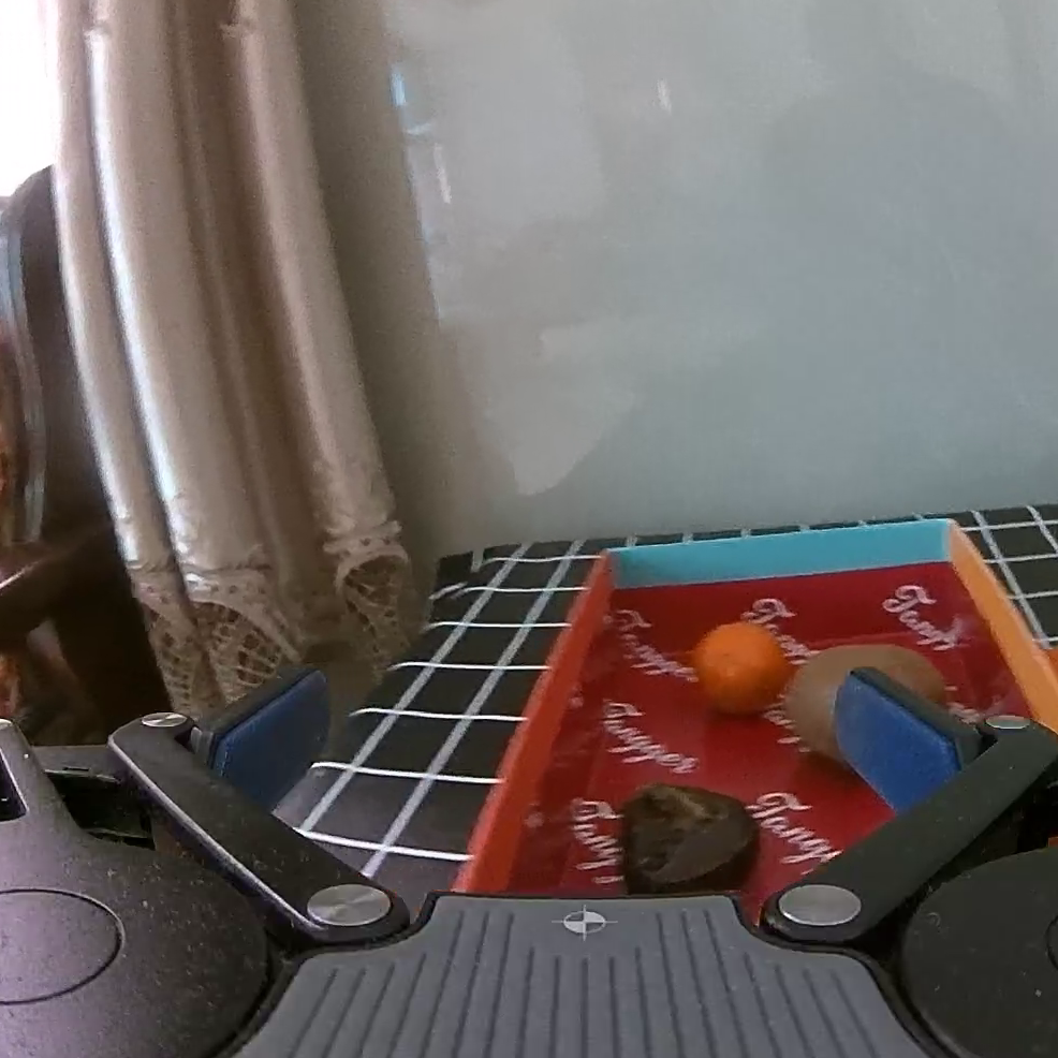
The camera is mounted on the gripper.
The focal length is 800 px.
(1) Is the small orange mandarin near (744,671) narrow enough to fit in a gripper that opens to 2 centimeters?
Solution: No
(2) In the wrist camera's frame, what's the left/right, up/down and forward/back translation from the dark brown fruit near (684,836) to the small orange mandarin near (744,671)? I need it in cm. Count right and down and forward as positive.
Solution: [+3.4, -3.2, +8.6]
